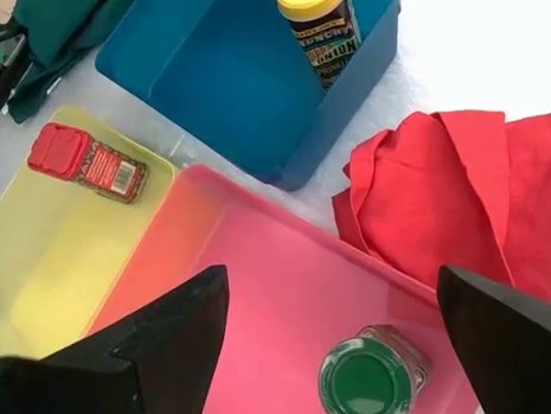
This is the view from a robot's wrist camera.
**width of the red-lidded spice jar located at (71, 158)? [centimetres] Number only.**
4.2

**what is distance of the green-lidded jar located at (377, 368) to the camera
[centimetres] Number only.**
17.8

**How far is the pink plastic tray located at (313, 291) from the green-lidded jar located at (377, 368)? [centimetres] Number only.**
13.8

